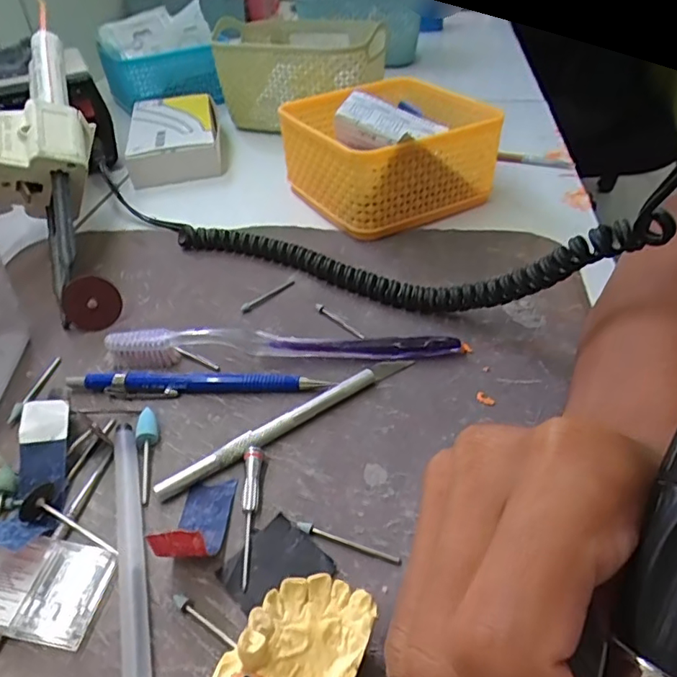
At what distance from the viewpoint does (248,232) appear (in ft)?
1.257

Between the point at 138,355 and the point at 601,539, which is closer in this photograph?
the point at 601,539

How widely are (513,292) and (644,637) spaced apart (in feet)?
0.648

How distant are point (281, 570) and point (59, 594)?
0.080 meters

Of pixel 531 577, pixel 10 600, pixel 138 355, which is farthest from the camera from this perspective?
pixel 138 355

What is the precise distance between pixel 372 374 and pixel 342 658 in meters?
0.135

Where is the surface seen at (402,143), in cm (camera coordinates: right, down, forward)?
(4.1, -12.4, 34.3)

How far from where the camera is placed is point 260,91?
0.520m

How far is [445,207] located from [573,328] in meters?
0.141

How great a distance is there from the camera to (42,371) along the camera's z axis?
29.7cm

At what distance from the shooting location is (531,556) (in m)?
0.101

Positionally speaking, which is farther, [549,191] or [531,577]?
[549,191]

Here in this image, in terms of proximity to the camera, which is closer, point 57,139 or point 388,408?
point 388,408

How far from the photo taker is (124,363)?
29.2 centimetres

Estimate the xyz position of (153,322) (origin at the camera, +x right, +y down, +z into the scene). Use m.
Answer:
(-0.112, -0.010, 0.326)

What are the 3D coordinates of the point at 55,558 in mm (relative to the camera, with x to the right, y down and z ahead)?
(-107, 83, 203)

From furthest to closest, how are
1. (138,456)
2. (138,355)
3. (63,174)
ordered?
(63,174)
(138,355)
(138,456)

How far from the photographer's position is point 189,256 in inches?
14.92

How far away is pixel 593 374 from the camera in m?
0.230

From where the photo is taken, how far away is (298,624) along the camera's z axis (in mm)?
171

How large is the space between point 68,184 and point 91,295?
0.300 ft

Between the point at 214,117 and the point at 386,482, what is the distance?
458 millimetres

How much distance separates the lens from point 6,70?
458 millimetres
